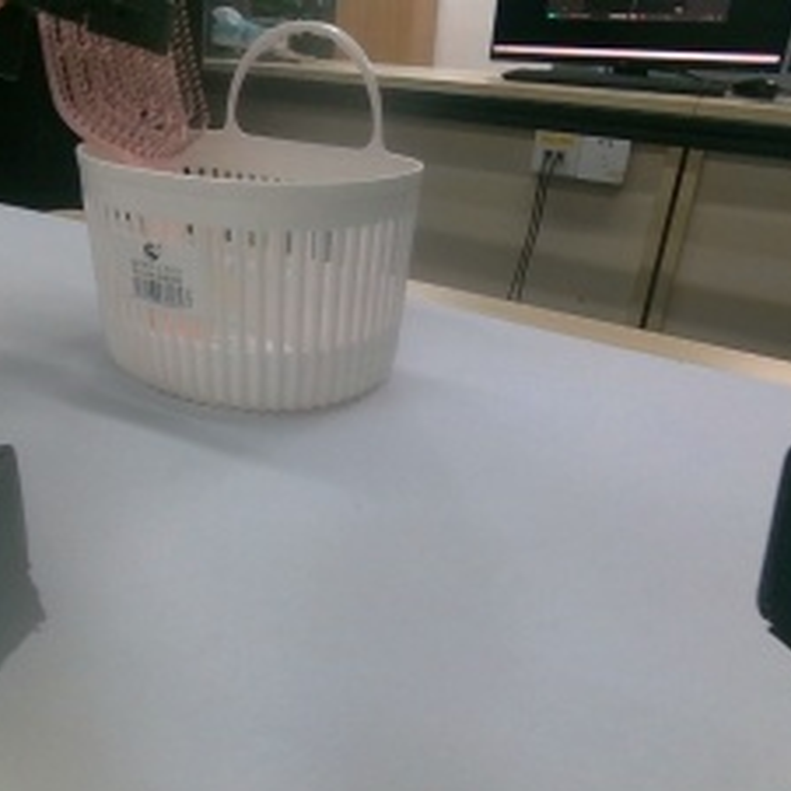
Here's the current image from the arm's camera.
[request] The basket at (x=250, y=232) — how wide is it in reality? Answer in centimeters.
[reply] My estimate is 14.4 centimeters.
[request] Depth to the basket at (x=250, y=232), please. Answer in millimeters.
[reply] It's about 292 millimeters away.
